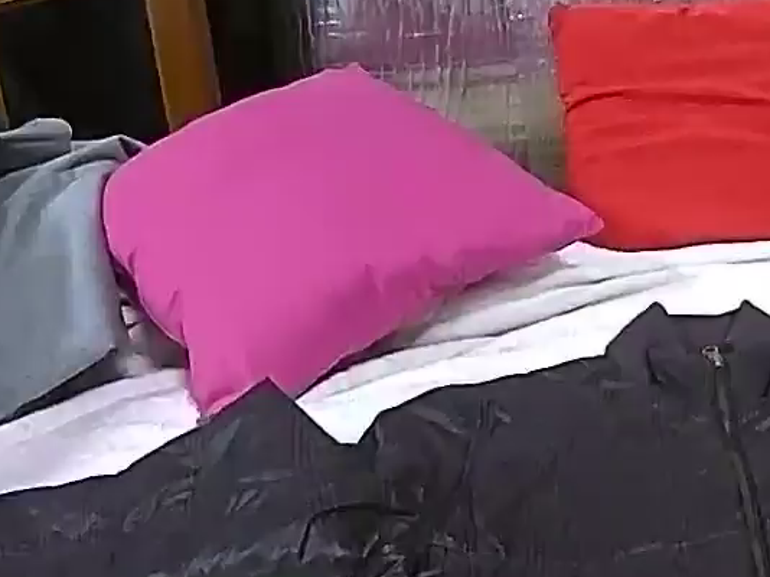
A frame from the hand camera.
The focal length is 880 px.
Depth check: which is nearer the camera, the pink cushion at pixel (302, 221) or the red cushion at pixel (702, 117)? pink cushion
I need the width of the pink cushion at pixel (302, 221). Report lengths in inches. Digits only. 14.6
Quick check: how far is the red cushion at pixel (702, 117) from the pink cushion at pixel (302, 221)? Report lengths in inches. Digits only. 23.3
